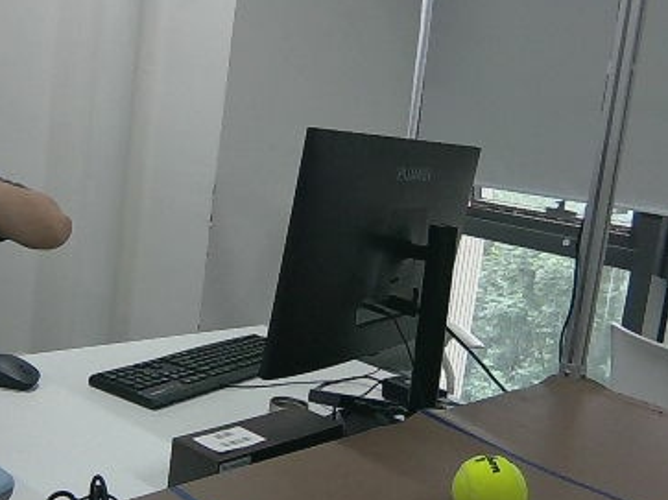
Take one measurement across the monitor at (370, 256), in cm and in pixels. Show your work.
Physical size ≈ 31.6 cm
Endpoints: (352, 359), (391, 137)
Size in pixels = √((391 − 352)² + (359 − 137)²) = 225 px
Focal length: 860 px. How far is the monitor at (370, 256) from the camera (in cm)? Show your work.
Depth = focal length × physical size ÷ size in pixels = 860 × 31.6 ÷ 225 = 120.8 cm
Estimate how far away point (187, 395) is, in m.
1.341
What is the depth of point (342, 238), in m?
1.109
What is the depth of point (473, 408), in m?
1.137
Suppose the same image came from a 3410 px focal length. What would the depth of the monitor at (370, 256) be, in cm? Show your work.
Depth = focal length × physical size ÷ size in pixels = 3410 × 31.6 ÷ 225 = 478.9 cm
